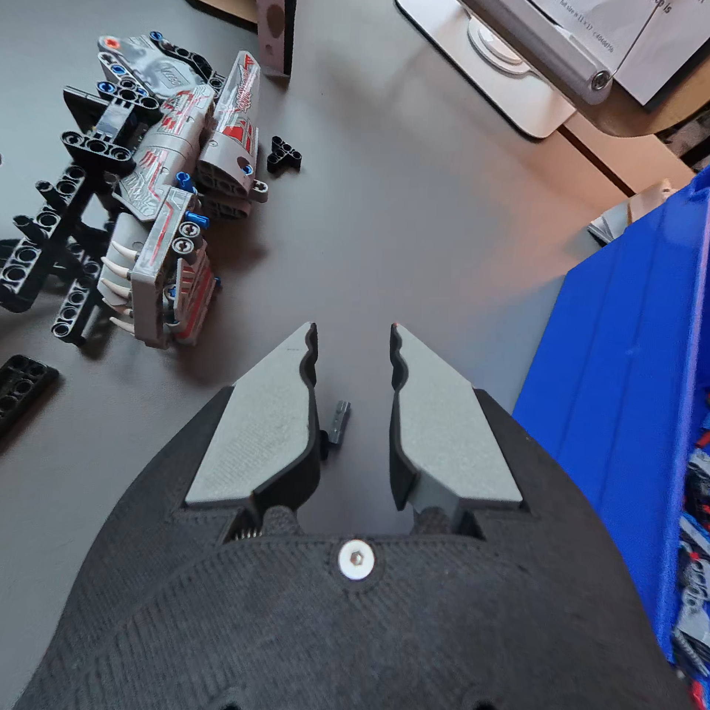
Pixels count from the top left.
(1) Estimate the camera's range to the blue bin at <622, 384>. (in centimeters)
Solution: Roughly 14.2 centimeters.
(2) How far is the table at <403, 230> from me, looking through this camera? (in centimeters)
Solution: Roughly 22.9 centimeters.
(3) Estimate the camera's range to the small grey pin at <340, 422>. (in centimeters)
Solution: Roughly 16.6 centimeters.
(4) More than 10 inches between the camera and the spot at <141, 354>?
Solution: No.
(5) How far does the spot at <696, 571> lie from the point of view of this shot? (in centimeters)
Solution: Roughly 20.3 centimeters.
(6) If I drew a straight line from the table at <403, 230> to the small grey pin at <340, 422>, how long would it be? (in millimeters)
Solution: Roughly 154 millimeters.
